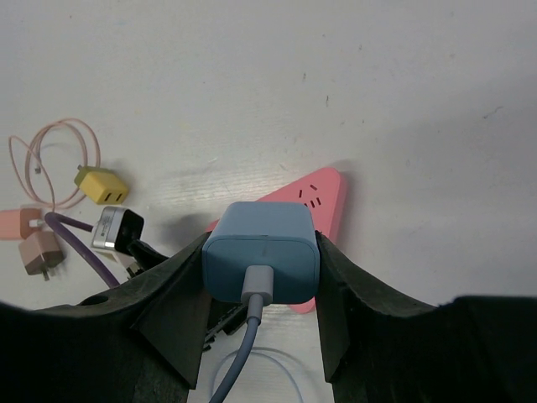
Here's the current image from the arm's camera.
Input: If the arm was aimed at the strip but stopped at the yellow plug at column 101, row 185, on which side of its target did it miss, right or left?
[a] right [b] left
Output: [b] left
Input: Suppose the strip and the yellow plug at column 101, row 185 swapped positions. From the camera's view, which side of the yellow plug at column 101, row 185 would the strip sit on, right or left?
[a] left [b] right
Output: [a] left
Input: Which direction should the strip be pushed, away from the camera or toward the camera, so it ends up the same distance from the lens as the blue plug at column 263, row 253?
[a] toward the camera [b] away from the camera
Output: [a] toward the camera
